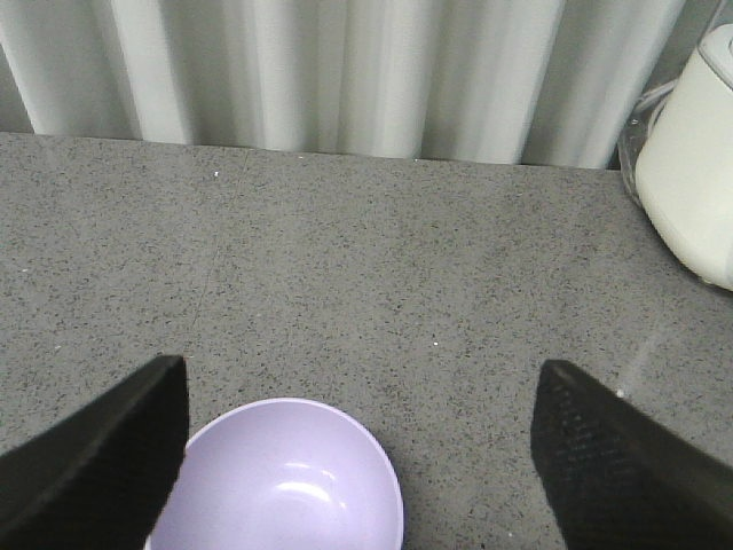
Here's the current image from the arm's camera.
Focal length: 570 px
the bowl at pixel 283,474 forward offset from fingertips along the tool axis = 18.7cm.
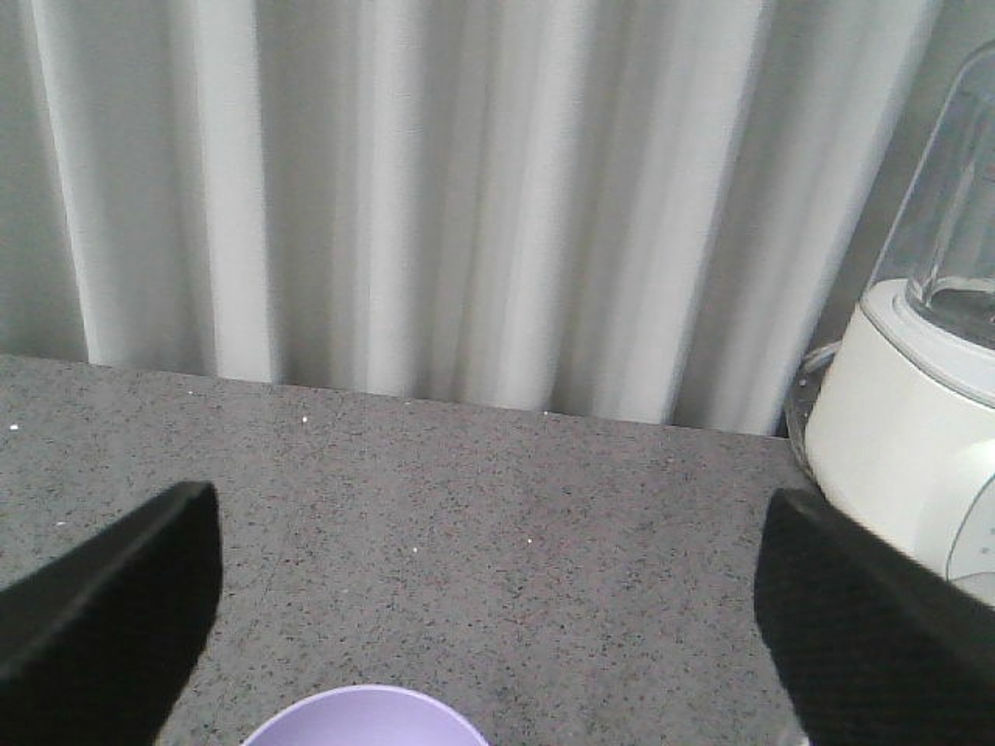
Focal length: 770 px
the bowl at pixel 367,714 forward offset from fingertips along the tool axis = 19.9cm.
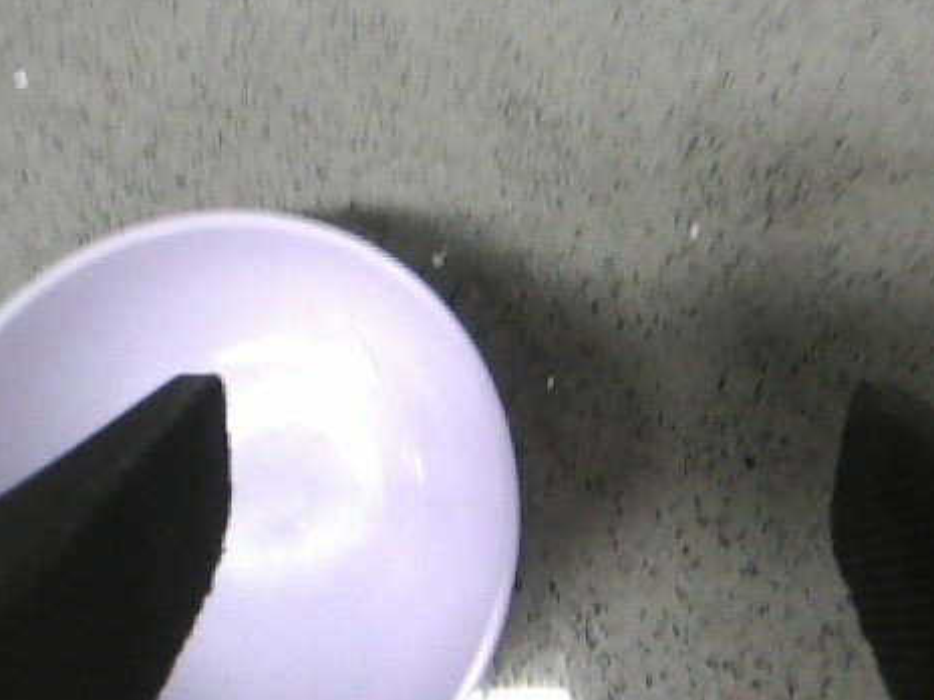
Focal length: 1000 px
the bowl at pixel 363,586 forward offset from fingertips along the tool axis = 9.7cm.
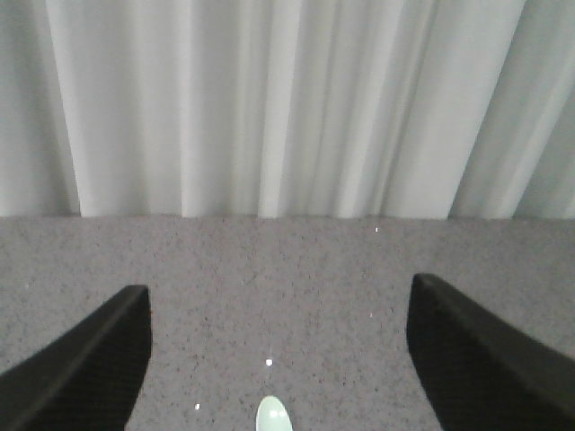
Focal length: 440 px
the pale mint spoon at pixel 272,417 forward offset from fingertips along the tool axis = 21.6cm.
